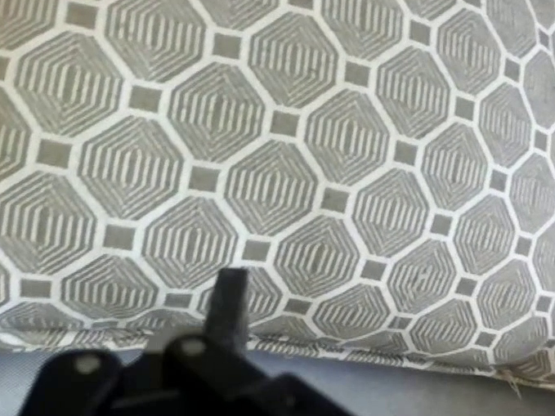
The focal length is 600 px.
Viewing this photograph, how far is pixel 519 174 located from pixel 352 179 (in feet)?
0.368

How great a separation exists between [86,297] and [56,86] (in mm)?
97

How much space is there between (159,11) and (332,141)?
101mm

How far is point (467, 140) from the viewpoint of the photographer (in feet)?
1.084

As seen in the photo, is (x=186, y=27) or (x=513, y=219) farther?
(x=513, y=219)

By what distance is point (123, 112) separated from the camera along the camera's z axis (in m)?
0.271

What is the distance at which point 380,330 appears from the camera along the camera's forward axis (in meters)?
0.334

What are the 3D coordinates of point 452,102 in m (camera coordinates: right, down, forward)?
(0.095, -0.057, 0.328)

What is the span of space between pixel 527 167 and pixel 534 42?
0.079 metres

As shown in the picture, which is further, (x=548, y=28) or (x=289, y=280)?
(x=548, y=28)

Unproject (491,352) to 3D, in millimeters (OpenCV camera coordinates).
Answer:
(133, 90, 366)

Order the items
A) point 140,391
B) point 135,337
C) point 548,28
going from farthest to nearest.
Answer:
point 548,28 > point 135,337 > point 140,391

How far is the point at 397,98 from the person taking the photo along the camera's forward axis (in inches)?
12.36

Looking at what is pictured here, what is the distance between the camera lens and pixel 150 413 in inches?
4.38

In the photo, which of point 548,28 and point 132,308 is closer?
point 132,308

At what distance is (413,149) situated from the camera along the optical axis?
316 millimetres

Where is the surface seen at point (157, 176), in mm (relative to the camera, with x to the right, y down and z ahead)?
(-55, -14, 276)

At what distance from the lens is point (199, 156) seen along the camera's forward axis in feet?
0.925

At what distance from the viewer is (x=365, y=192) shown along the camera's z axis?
306mm

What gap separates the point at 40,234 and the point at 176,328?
0.084 meters

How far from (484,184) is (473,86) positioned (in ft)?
0.179

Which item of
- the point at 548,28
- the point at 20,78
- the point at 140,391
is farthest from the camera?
the point at 548,28

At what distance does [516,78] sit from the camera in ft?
1.159
